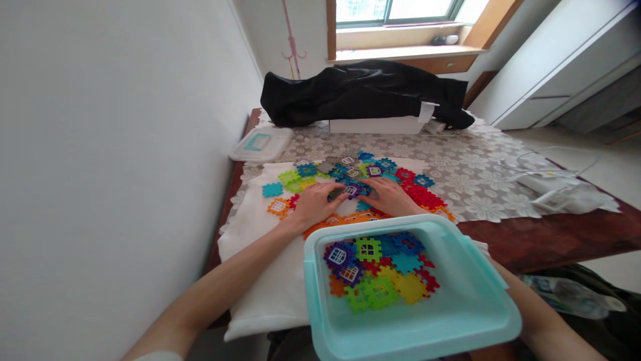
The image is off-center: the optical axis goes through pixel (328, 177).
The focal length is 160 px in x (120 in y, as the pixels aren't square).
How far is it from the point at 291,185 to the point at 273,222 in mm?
135

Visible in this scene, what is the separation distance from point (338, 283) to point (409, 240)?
176mm

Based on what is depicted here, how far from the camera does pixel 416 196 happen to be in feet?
1.338

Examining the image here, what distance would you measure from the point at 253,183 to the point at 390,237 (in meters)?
0.393

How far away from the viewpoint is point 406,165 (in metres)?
0.480

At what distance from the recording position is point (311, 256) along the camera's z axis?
22.6cm

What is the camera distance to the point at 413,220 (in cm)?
25.4

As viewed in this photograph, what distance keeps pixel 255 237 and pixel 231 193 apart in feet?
0.608

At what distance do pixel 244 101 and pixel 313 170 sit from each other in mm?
717

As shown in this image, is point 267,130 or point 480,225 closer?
point 480,225

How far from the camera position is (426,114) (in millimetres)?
497

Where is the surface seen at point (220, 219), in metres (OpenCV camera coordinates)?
(-0.275, 0.142, 0.403)

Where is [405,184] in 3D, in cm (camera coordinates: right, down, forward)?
(20.9, 2.6, 43.3)

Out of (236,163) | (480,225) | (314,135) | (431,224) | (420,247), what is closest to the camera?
(431,224)

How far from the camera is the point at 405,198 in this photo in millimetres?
350

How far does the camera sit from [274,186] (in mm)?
436

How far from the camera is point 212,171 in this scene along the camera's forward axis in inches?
18.99

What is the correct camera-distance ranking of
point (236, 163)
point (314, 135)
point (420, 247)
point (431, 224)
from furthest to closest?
1. point (314, 135)
2. point (236, 163)
3. point (420, 247)
4. point (431, 224)

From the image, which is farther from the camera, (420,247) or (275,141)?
(275,141)

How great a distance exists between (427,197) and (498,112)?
92.12 inches

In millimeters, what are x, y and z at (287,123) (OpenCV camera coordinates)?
(-162, -282, 627)

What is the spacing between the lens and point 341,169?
0.467 metres

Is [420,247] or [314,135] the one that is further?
[314,135]
